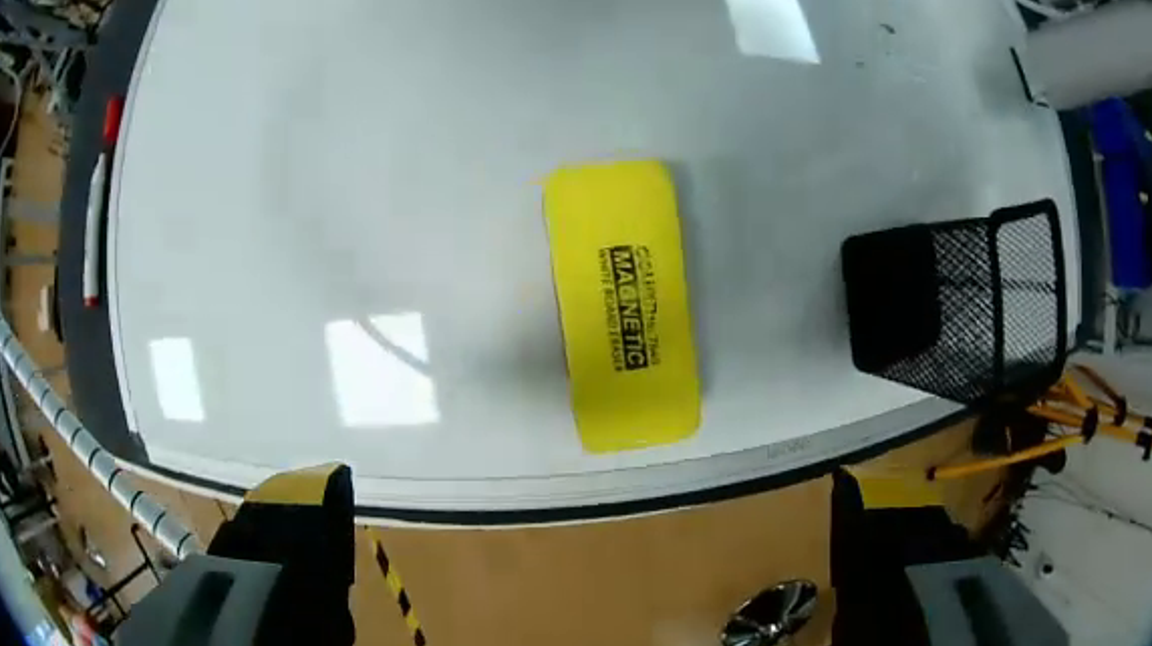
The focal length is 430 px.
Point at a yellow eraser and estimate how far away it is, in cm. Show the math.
Location: (611, 212)
Edges: (604, 164), (643, 445)
Size in the image = sqrt((643 - 604)^2 + (445 - 164)^2) = 284 px
Physical size ≈ 10.8 cm
Distance = focal length * physical size / size in the image = 430 * 10.8 / 284 = 16.4 cm
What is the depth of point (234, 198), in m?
0.16
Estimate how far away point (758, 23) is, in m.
0.18
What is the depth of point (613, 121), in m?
0.18
